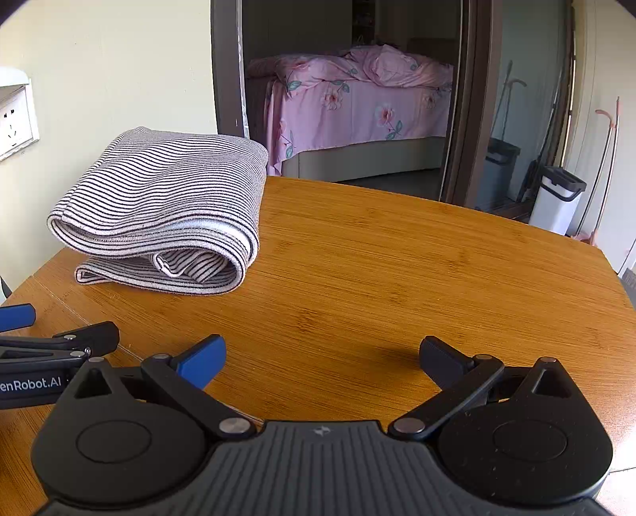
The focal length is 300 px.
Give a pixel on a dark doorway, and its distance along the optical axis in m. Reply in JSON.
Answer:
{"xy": [463, 103], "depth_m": 0.770}

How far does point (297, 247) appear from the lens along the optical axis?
0.733 ft

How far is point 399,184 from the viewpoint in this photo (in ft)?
4.977

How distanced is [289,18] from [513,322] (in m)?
3.232

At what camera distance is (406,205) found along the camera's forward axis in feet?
0.820

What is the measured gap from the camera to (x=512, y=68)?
3.448ft

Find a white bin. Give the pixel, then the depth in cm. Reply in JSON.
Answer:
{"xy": [557, 198], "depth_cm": 92.9}

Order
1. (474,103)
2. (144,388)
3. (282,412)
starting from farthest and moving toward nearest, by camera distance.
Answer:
(474,103) > (282,412) > (144,388)

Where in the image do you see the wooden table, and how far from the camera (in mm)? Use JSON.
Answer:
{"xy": [397, 278], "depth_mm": 194}

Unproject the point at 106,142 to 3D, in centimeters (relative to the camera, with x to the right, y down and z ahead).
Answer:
(-33.1, -19.6, 33.0)

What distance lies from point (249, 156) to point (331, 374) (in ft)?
0.622

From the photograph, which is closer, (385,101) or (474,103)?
(474,103)

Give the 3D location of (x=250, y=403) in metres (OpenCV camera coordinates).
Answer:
(-0.032, 0.059, 0.119)

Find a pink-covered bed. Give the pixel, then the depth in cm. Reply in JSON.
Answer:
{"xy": [357, 103], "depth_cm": 117.4}

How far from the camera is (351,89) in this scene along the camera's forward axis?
44.06 inches

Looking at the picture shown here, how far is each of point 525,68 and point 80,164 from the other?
1832 millimetres

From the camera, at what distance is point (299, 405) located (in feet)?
0.381

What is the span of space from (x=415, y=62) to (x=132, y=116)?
1.309m

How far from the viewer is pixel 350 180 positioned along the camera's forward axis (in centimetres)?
146.4

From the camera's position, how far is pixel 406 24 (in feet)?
7.633

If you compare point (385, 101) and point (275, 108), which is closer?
point (275, 108)
